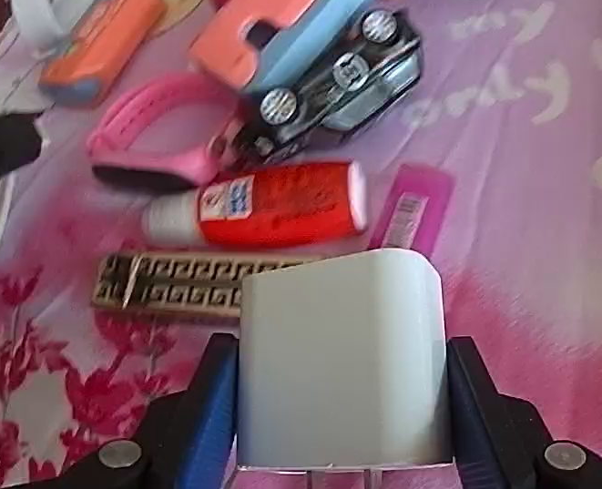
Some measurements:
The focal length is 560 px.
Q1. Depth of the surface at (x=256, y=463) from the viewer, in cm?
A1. Approx. 10.4 centimeters.

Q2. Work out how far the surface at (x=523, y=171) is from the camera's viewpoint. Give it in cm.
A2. Approx. 17.0 centimeters.

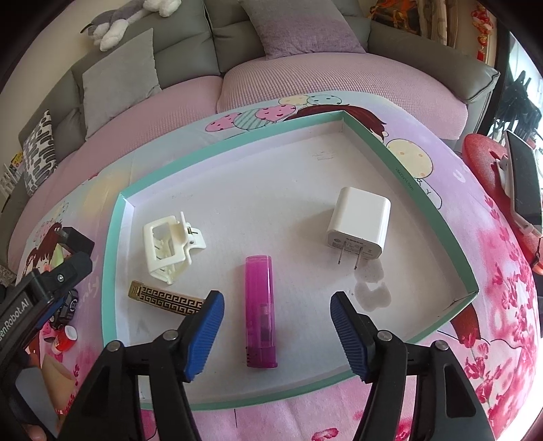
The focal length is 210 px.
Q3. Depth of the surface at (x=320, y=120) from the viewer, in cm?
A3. Approx. 20.6 centimeters.

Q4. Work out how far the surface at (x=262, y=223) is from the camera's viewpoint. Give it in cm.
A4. Approx. 17.7 centimeters.

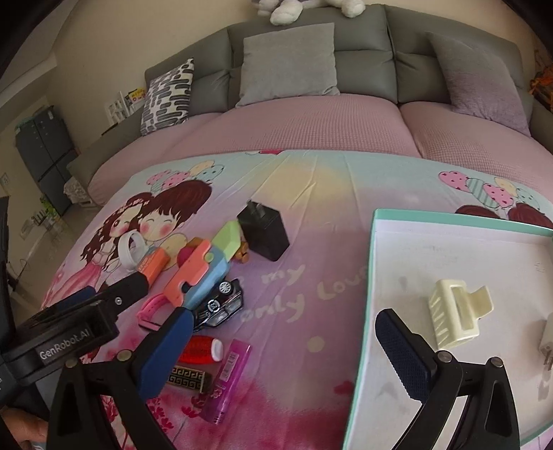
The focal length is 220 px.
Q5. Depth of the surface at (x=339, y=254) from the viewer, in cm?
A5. Approx. 21.2 centimeters.

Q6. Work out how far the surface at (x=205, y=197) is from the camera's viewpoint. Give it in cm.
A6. Approx. 33.7 centimeters.

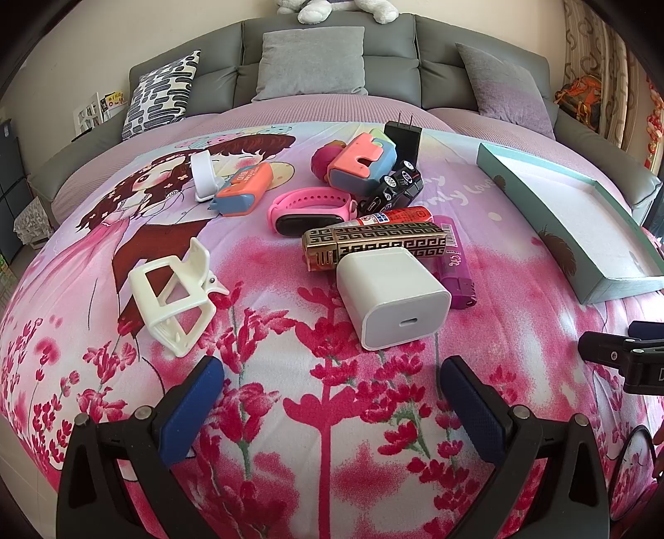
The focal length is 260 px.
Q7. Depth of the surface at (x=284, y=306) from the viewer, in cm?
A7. Approx. 12.8 centimeters.

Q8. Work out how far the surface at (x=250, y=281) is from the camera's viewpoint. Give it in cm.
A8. Approx. 14.1 centimeters.

